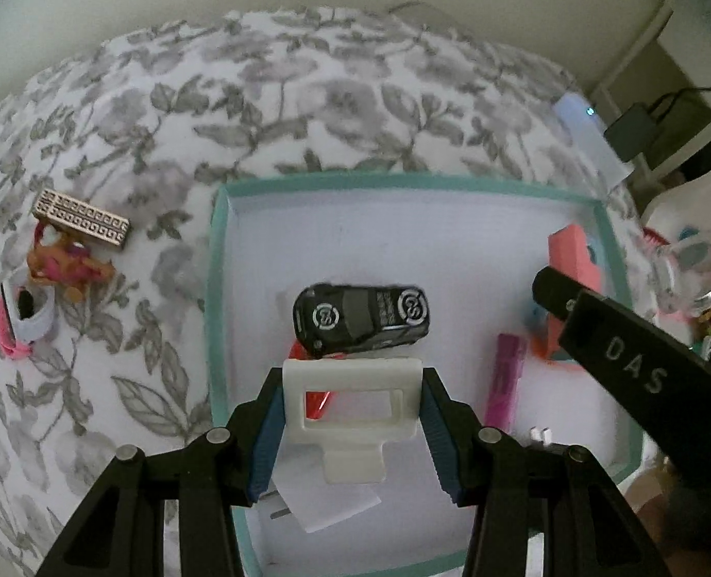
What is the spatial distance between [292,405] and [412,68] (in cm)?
30.2

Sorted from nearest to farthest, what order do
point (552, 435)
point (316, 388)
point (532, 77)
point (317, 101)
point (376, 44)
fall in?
1. point (316, 388)
2. point (552, 435)
3. point (317, 101)
4. point (376, 44)
5. point (532, 77)

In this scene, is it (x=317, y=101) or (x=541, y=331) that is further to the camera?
(x=317, y=101)

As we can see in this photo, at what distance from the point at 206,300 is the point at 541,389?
0.212 metres

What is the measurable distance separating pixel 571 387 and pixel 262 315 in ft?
0.709

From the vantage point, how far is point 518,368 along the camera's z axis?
0.171 meters

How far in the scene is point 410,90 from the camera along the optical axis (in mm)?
238

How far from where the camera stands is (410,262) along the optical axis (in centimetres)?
19.0

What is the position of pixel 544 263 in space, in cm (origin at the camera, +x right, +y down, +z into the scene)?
(14.0, -1.9, 20.5)

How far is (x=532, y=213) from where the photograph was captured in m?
0.215

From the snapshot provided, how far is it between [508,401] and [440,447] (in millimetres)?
105

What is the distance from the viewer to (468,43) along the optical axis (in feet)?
0.939

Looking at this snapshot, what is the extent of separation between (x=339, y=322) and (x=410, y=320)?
3.4cm

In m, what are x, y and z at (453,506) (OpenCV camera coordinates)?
(0.061, 0.133, 0.154)

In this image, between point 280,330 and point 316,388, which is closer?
point 316,388

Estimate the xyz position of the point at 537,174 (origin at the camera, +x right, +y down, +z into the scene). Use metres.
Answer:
(0.161, -0.101, 0.234)

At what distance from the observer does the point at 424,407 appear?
107mm

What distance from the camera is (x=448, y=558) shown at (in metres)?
0.143

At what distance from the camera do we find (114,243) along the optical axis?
0.161m

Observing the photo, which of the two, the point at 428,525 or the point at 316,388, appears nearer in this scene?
the point at 316,388

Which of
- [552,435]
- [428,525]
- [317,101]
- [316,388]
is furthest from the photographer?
[317,101]

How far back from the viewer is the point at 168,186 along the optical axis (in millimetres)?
187

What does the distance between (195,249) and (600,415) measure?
0.320m
